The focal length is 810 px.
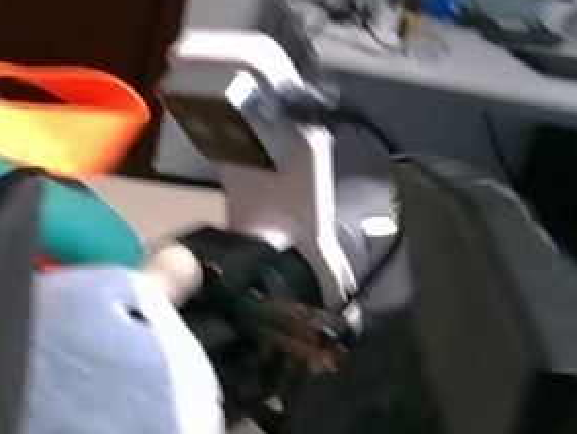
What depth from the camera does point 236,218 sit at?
326mm

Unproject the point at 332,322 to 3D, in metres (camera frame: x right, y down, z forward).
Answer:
(0.014, 0.034, 0.275)

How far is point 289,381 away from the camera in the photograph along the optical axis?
11.63 inches

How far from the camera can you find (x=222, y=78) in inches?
10.67

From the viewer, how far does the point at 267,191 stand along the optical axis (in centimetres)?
30.7

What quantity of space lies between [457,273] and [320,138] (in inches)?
6.92

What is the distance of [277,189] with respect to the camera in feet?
0.996

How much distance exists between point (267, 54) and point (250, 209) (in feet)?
0.217

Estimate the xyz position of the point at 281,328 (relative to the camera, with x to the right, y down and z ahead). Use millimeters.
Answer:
(-3, 38, 281)

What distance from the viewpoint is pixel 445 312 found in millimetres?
119

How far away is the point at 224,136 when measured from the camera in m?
0.288

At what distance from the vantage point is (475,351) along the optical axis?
0.357 ft

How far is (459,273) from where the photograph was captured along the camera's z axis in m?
0.115

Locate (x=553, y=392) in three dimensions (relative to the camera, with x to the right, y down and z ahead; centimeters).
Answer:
(2.8, 1.8, 9.3)
